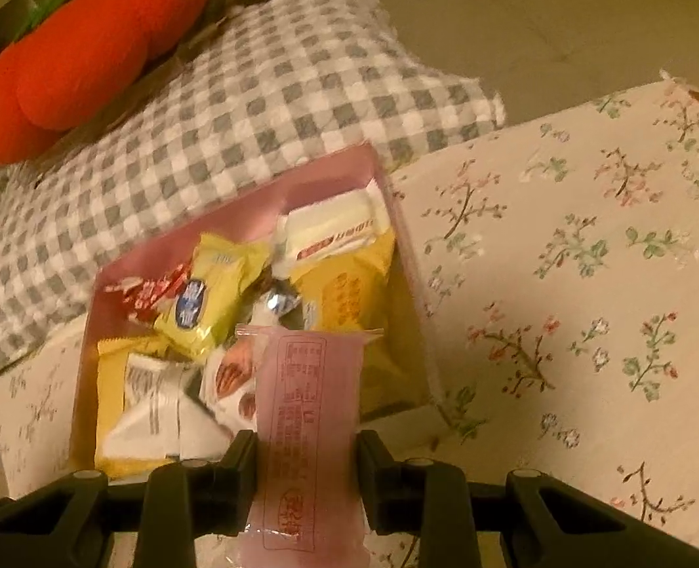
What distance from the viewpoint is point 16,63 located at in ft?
1.26

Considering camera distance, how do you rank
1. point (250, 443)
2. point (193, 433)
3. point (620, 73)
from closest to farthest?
point (250, 443)
point (193, 433)
point (620, 73)

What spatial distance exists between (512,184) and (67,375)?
40.5cm

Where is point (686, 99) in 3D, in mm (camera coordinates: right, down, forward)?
(276, -155, 305)

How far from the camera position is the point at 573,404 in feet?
0.75

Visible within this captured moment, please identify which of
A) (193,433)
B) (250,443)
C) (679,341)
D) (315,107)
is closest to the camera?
(250,443)

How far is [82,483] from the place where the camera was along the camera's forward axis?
0.07m

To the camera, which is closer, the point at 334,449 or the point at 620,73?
the point at 334,449

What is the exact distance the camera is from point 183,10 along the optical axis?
0.41 meters

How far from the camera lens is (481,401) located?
24.9 cm

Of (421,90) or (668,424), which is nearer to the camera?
(668,424)

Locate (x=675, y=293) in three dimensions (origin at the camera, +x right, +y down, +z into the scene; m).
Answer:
(0.189, 0.001, 0.237)

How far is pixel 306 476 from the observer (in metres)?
0.13

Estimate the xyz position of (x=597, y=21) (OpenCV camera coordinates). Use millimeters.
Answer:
(594, -630, 924)

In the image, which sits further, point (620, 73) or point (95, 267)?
point (620, 73)

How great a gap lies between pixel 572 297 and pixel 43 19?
1.848 ft

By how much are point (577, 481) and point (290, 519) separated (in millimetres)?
159

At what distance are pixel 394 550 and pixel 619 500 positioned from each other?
0.385 feet

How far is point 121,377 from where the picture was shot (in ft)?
0.97

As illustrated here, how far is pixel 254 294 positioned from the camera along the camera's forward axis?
313mm

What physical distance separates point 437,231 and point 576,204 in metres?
0.10

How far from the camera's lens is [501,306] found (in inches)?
10.81

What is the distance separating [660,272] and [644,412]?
0.09m
